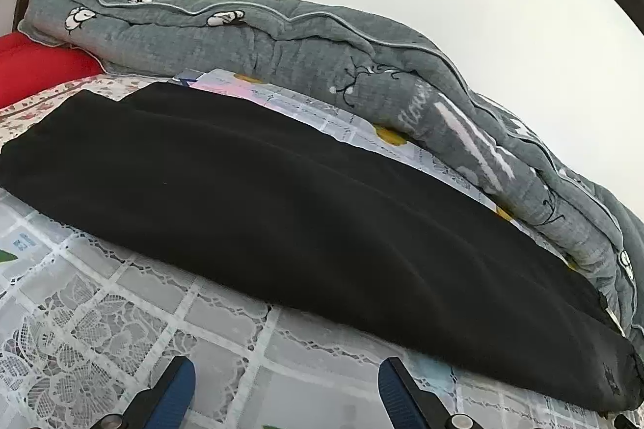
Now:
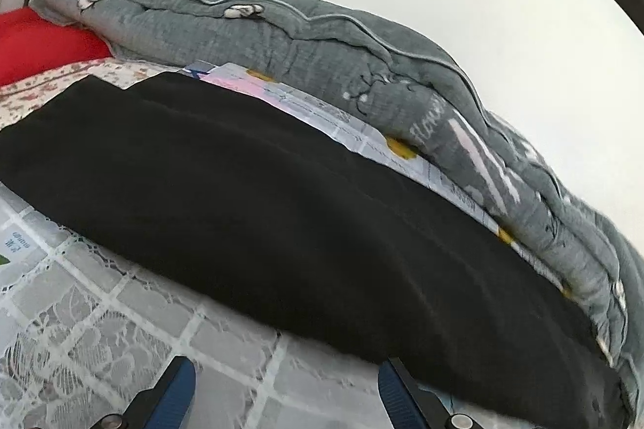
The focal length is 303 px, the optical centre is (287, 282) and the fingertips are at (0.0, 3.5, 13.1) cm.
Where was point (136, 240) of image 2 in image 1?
[134, 240]
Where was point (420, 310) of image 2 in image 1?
[416, 287]
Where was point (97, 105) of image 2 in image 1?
[92, 117]
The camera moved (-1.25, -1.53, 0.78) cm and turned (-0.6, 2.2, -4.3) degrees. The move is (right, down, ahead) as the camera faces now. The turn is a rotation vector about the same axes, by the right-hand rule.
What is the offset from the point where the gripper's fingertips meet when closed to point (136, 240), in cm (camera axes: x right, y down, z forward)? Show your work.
Same point in image 1: (134, 240)
Lens distortion: too large to triangulate
Depth ≈ 14.0 cm
Right of the camera ≈ -7.7 cm
Down from the camera ≈ -2.2 cm
Offset = (right, down, depth) − fingertips = (-7.7, -2.2, 14.0) − (0.0, 3.5, 13.1) = (-7.7, -5.7, 0.9) cm
Between the fingers? no
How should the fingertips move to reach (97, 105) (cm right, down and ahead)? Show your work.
Same point in image 1: (92, 117)
Lens distortion: too large to triangulate
Depth ≈ 16.1 cm
Right of the camera ≈ -14.0 cm
Down from the camera ≈ -13.0 cm
Offset = (right, down, depth) − fingertips = (-14.0, -13.0, 16.1) − (0.0, 3.5, 13.1) = (-14.0, -16.5, 3.0) cm
Between the fingers? no
